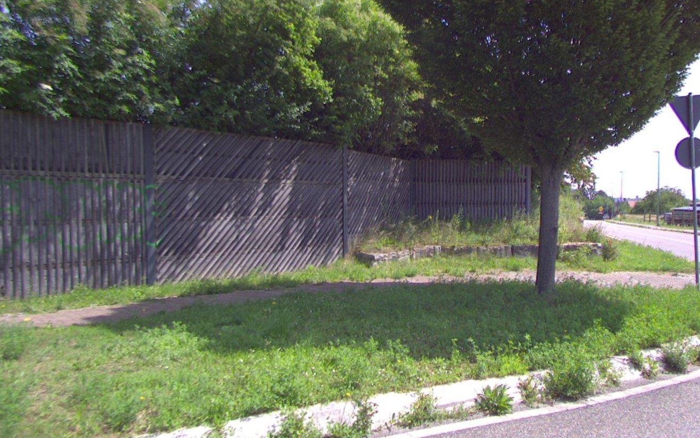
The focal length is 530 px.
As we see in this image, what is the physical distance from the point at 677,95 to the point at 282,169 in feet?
26.4

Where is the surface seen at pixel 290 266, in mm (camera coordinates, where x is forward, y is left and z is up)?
(12604, 1363, -1060)

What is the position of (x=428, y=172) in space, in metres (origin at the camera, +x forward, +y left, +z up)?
(17.16, -2.58, 1.43)

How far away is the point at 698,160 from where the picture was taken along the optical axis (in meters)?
9.51

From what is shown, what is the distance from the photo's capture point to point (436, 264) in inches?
550

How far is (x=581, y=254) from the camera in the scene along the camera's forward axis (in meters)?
14.8

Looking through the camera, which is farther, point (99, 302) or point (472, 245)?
point (472, 245)

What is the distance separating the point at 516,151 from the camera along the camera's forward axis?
27.9 ft

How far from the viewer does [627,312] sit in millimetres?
6027

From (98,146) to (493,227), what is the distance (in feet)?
35.3

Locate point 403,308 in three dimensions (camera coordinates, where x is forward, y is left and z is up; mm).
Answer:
(6759, -689, -1092)

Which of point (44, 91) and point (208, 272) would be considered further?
point (208, 272)

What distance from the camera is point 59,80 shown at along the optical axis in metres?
9.31

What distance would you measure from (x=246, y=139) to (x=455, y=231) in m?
6.88

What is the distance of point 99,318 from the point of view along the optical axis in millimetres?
7450

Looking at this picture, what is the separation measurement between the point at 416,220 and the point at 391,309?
9675 millimetres

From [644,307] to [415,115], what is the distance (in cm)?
924

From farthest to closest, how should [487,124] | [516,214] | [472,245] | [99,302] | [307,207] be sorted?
[516,214] > [472,245] > [307,207] > [487,124] > [99,302]

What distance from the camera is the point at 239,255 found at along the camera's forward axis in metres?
11.7

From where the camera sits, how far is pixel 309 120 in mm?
12315

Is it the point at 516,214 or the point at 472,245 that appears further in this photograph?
the point at 516,214

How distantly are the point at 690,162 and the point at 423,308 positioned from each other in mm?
6324

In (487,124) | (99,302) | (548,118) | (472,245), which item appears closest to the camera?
(548,118)
